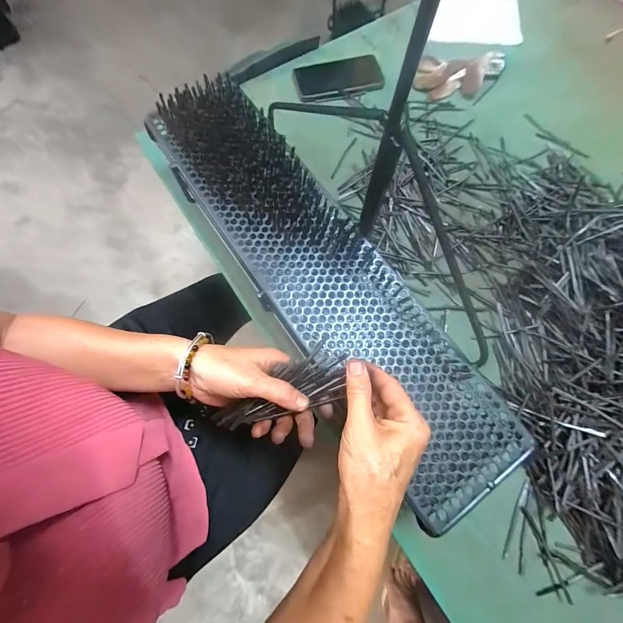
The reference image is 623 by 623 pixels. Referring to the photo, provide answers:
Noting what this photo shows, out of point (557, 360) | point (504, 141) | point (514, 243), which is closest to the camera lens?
point (557, 360)

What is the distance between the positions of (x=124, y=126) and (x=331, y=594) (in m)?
1.633

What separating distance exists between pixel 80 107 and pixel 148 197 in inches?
26.92

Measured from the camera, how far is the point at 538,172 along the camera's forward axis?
0.480m

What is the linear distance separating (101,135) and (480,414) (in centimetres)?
170.1

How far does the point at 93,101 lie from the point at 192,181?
1454mm

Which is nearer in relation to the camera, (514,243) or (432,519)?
(432,519)

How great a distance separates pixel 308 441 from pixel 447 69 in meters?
0.693

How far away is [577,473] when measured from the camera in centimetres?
34.3

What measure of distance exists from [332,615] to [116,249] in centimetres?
135.2

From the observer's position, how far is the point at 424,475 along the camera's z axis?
0.930 ft

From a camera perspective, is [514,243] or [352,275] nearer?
[352,275]

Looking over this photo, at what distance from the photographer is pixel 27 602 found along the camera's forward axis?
5.98 inches

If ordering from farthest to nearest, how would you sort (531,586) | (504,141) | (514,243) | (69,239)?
(69,239) > (504,141) > (514,243) > (531,586)

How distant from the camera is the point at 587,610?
326 mm

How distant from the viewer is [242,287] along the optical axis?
0.428m

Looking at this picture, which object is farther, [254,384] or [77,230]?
[77,230]

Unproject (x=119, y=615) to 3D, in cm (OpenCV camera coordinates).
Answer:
(-11.7, 18.5, 17.4)

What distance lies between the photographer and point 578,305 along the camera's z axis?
389 millimetres

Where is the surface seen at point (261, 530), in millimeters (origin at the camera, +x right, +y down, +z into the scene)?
(-155, 675, 883)

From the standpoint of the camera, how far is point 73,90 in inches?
52.52

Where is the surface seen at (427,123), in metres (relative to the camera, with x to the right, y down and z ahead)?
(0.209, -0.340, 0.516)

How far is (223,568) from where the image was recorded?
86.6 cm
